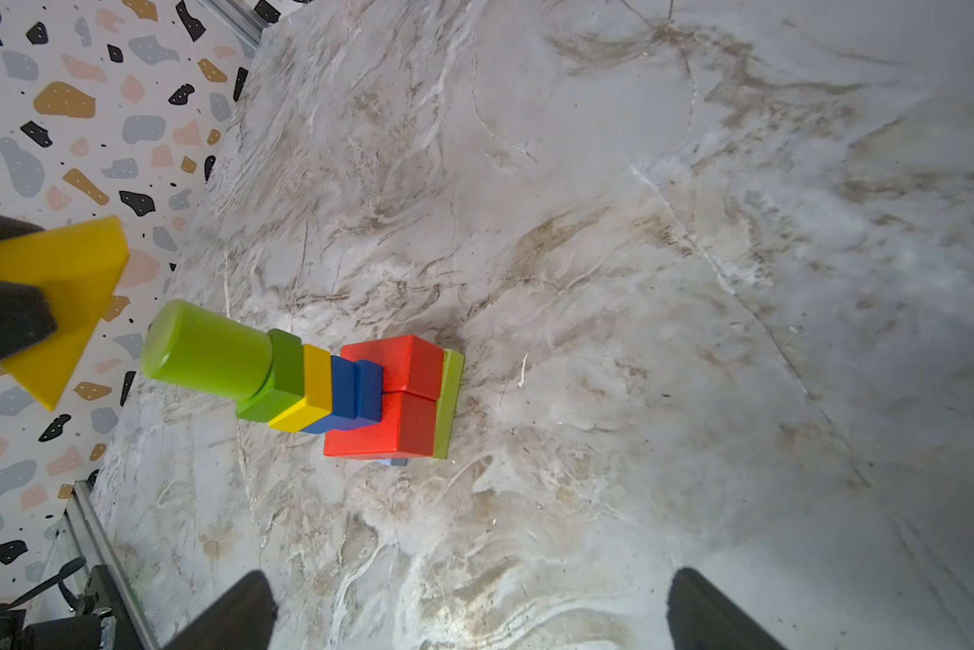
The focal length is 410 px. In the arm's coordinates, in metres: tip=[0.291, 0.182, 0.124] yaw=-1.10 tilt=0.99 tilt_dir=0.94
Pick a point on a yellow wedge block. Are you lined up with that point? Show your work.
Yellow wedge block: at (72, 260)
Spot straight below the gripper: (608, 561)
Offset right in the image ≈ -0.090 m
Offset up in the image ≈ 0.081 m
Image right, in the arm's axes = (cos(yaw), sin(yaw)) = (cos(-1.10), sin(-1.10)) = (0.454, -0.891)
Image up, in the arm's axes = (-sin(yaw), cos(yaw)) = (0.891, 0.454)
Move = offset right · image right + offset up · image up = -0.090 · (0.454, -0.891) + 0.081 · (0.891, 0.454) = (0.031, 0.117) m
Target = tip + move = (0.291, 0.182) + (0.031, 0.117) = (0.322, 0.299) m
Length of the move = √(0.031² + 0.117²) = 0.121 m
Lined up (within 0.02 m)? 0.121 ≥ 0.02, so no
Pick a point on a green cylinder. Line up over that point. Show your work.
Green cylinder: at (209, 353)
Spot straight below the gripper: (608, 561)
Offset right in the image ≈ -0.103 m
Offset up in the image ≈ 0.071 m
Image right, in the arm's axes = (cos(yaw), sin(yaw)) = (cos(-1.10), sin(-1.10)) = (0.454, -0.891)
Image up, in the arm's axes = (-sin(yaw), cos(yaw)) = (0.891, 0.454)
Move = offset right · image right + offset up · image up = -0.103 · (0.454, -0.891) + 0.071 · (0.891, 0.454) = (0.016, 0.124) m
Target = tip + move = (0.291, 0.182) + (0.016, 0.124) = (0.307, 0.306) m
Length of the move = √(0.016² + 0.124²) = 0.125 m
Lined up before the move (within 0.02 m)? 0.125 ≥ 0.02, so no
